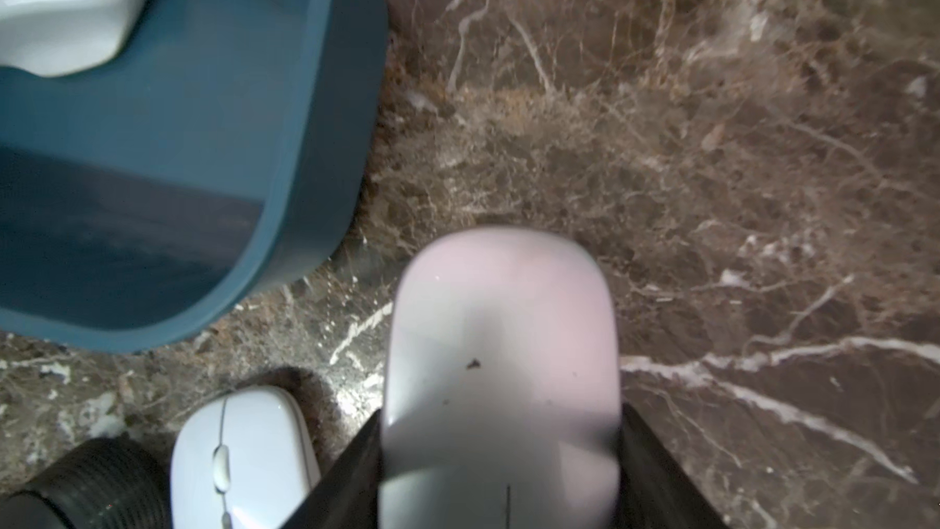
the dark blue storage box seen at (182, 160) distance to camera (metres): 0.16
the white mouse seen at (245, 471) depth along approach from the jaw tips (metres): 0.02
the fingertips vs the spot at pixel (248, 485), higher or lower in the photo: higher
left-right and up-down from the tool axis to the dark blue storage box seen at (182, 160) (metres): left: 0.15, up: 0.04
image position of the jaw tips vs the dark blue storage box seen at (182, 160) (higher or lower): lower
